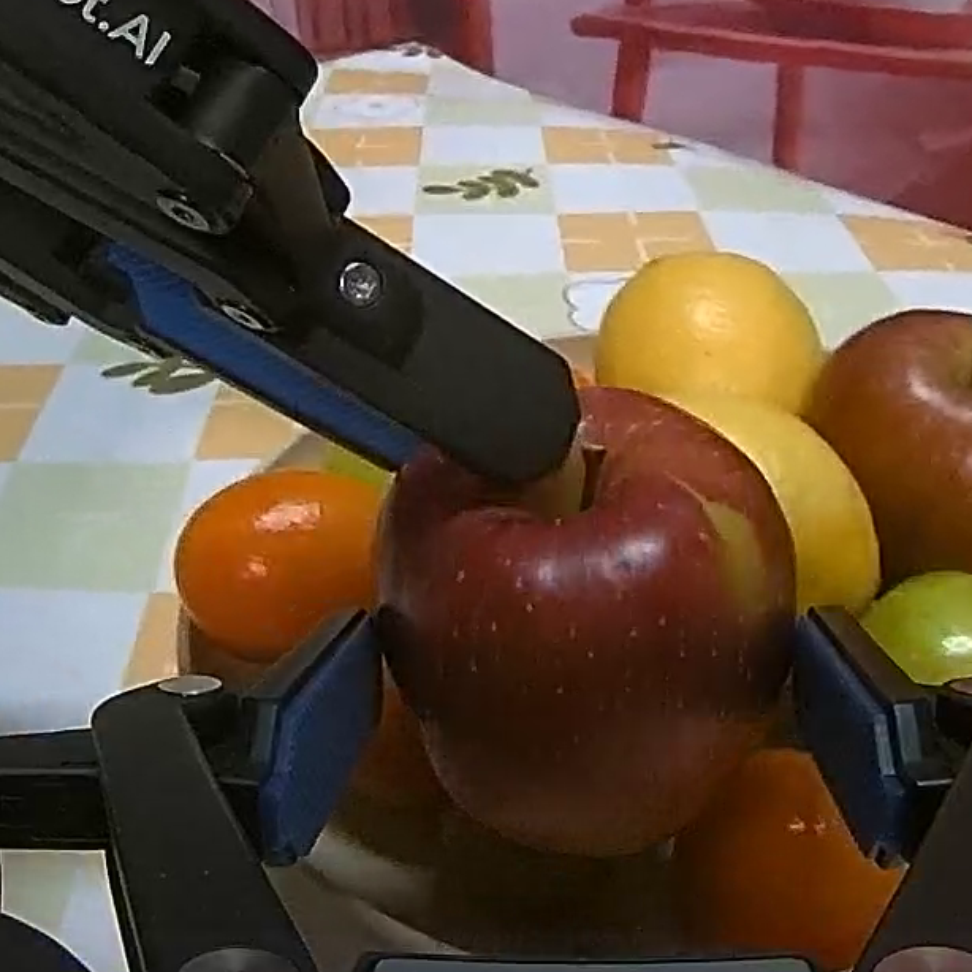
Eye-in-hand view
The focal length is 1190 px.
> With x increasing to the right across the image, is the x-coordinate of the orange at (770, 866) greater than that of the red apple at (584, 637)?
Yes.
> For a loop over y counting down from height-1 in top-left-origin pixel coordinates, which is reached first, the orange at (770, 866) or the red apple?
The orange.
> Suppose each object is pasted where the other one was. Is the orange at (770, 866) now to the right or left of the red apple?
Left.
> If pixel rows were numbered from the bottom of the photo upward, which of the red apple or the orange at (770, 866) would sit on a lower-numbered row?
The orange.
